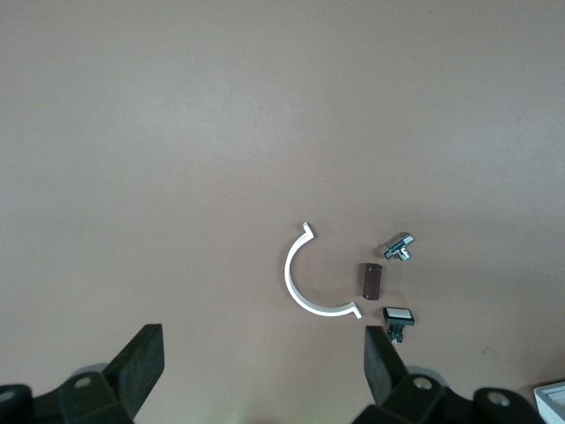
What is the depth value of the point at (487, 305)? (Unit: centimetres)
Around 62.0 centimetres.
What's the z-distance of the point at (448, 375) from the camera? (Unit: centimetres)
It's about 64.8 centimetres away.
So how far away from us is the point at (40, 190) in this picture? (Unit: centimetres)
Its depth is about 66.1 centimetres.
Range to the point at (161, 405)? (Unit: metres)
The depth is 0.713 metres.
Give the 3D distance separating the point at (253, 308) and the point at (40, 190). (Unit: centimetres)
My estimate is 47.6 centimetres.
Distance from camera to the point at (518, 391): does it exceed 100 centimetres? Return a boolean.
false
